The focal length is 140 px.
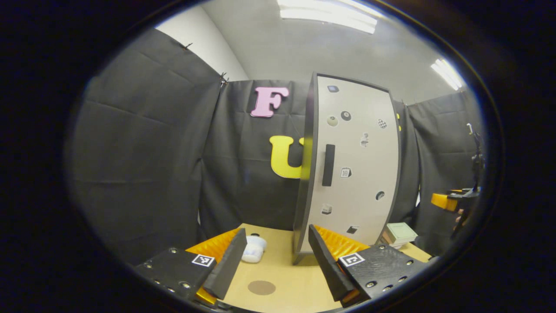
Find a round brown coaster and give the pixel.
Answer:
[261,287]

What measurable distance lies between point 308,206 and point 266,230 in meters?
0.645

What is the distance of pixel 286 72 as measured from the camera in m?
2.253

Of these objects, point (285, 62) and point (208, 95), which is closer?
point (208, 95)

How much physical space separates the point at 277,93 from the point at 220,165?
2.739ft

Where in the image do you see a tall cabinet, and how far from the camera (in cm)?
(352,165), 42.0 cm

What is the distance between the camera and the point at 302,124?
1017 mm

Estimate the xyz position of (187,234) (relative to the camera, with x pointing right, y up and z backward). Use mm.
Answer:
(-691, -659, -750)

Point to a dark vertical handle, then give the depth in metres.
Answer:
[328, 165], 0.403 metres

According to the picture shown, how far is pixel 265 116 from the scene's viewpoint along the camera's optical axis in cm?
105.3

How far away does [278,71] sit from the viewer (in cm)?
225.9

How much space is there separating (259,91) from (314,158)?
981mm

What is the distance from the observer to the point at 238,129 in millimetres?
1037

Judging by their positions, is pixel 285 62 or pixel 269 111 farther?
pixel 285 62

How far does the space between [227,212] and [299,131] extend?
0.915 m

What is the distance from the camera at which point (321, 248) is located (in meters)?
0.093

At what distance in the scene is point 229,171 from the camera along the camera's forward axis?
995 mm

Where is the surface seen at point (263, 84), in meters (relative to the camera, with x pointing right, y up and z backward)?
(-0.124, 0.787, -1.123)

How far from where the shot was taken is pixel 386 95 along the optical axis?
0.427m

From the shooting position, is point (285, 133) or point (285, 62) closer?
point (285, 133)

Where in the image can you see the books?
(398,232)
